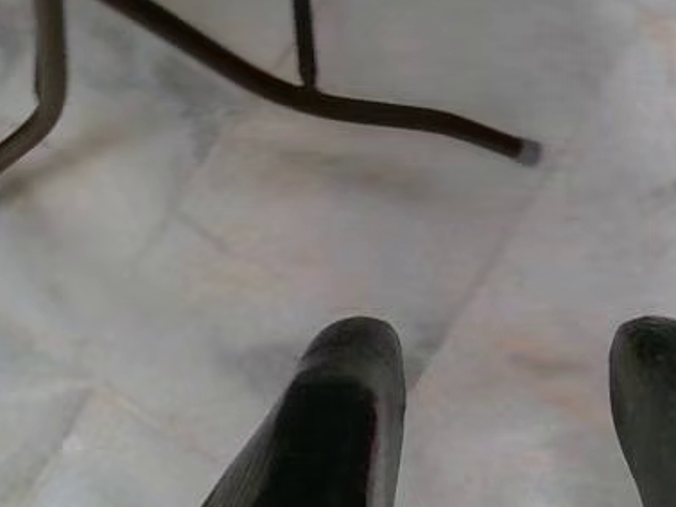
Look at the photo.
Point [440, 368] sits 69.6 cm from the camera.
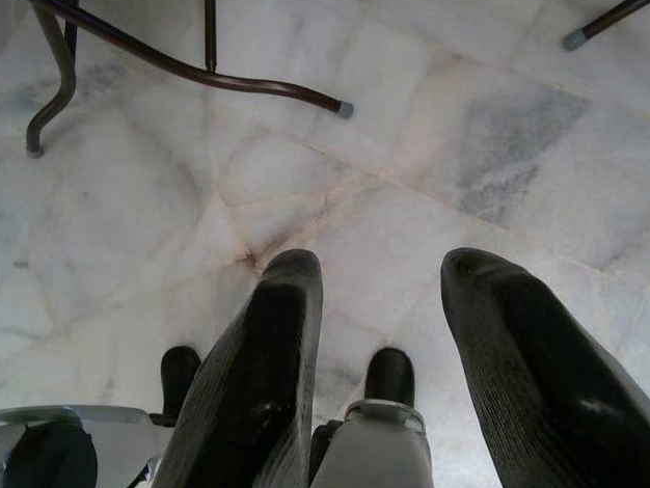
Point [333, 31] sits 78.0 cm from the camera.
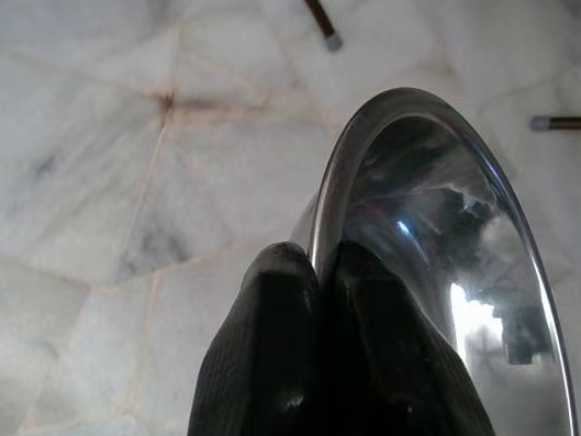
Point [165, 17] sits 81.6 cm from the camera.
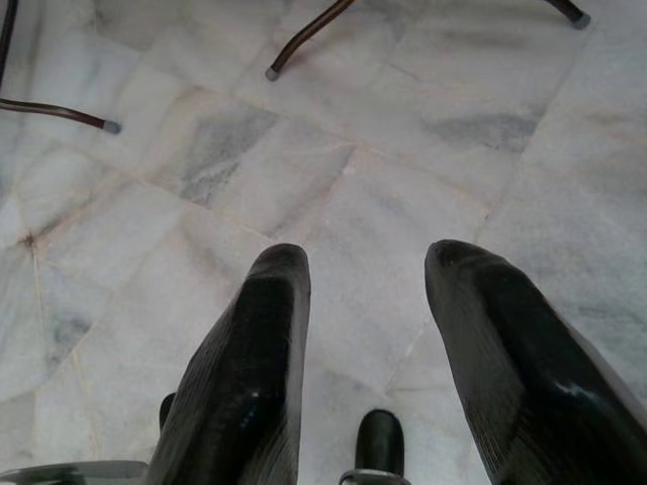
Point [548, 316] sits 6.3 cm from the camera.
